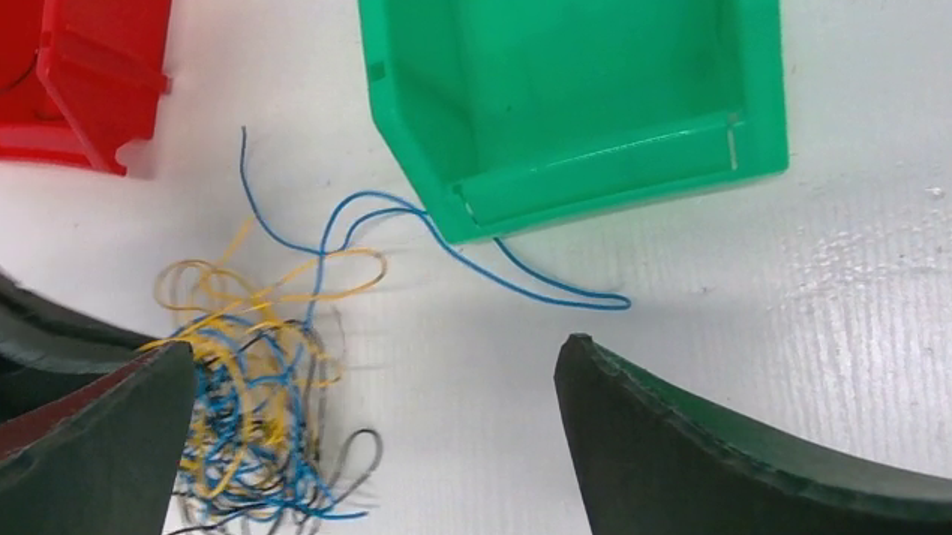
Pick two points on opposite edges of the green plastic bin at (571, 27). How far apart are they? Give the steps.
Real size ≈ 12.4 cm
Opposite edges: (368, 76), (780, 59)
Size in pixels = √((780 − 368)² + (76 − 59)²) = 412 px
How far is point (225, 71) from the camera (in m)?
0.356
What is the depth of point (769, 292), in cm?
23.1
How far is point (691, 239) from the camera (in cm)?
24.4
